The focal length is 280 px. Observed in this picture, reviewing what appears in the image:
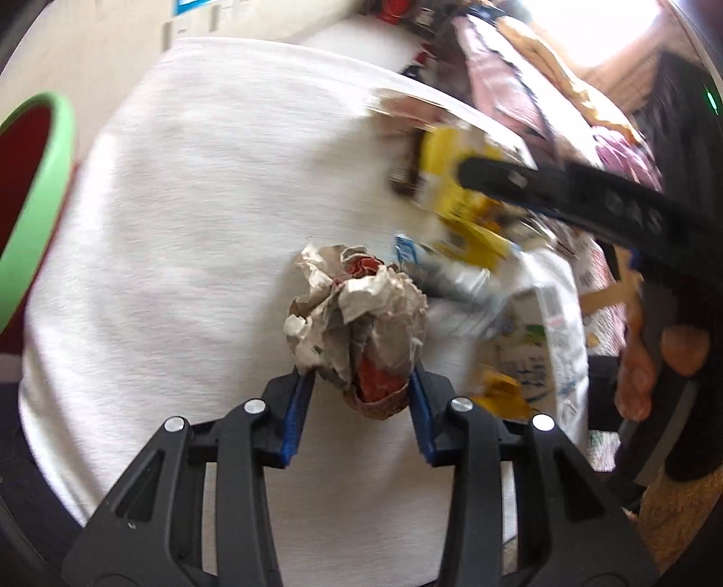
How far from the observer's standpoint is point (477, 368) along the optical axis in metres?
0.180

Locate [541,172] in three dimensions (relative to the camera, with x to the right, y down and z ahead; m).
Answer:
(0.070, -0.043, 0.085)

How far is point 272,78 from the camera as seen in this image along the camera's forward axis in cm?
19.6

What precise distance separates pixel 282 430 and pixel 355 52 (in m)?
1.617

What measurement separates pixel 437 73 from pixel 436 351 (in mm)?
1713

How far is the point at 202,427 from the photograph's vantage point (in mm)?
70

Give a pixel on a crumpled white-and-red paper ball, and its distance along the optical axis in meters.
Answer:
(356, 307), 0.091 meters

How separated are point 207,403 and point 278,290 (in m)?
0.072

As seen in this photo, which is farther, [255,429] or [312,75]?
[312,75]

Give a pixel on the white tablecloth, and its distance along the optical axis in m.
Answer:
(203,203), 0.142 m

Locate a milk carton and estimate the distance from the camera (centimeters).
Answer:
[533, 342], 16.1 centimeters

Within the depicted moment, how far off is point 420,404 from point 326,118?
21.8 centimetres

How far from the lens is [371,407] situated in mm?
98

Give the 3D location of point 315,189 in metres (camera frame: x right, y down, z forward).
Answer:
(-0.029, -0.062, 0.174)

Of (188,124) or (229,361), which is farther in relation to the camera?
(188,124)

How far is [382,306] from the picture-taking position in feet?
0.304

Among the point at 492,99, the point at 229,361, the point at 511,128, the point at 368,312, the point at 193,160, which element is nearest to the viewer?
the point at 368,312

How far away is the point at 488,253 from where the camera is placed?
160mm

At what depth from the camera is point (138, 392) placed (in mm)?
99

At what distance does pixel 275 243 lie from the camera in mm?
153
